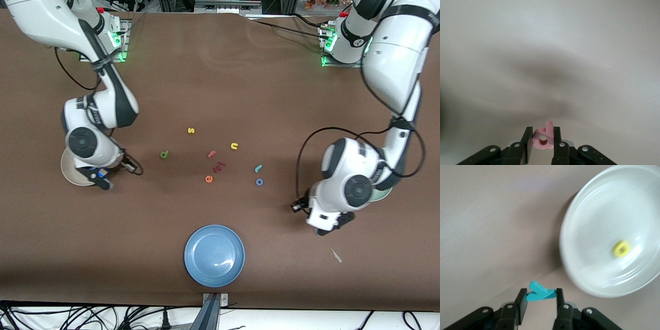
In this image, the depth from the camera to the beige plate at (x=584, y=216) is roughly 0.198 metres.
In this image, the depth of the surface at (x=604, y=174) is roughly 0.171 metres.
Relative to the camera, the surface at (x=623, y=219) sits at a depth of 0.211 metres.
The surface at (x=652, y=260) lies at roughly 0.232 metres from the camera.
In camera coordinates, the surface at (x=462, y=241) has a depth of 0.187 metres.
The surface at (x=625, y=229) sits 0.216 metres from the camera.
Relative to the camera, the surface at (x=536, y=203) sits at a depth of 0.189 metres.
